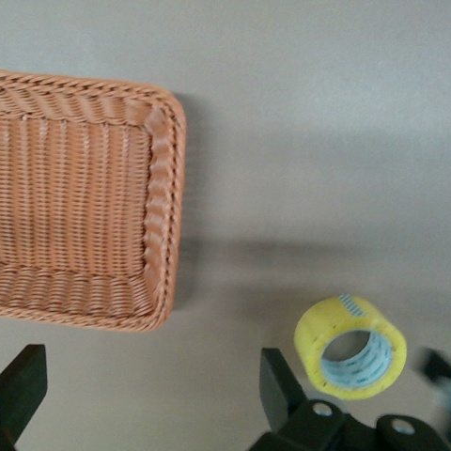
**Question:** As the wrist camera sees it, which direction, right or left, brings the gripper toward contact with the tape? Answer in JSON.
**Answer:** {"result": "right"}

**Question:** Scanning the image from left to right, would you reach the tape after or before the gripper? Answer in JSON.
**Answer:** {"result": "after"}

